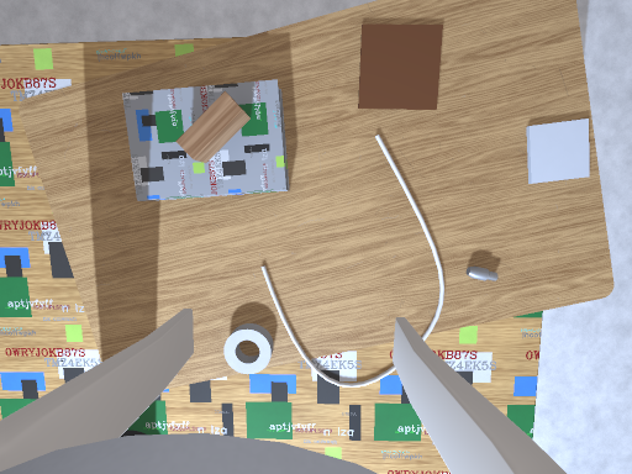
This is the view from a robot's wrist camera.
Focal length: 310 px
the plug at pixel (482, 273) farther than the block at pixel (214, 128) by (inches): 2.4
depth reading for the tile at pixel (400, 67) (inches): 14.6
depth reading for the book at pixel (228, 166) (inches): 14.4
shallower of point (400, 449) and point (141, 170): point (141, 170)
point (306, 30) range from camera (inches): 14.7
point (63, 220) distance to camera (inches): 16.2
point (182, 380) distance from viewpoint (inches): 17.1
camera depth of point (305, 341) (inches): 16.6
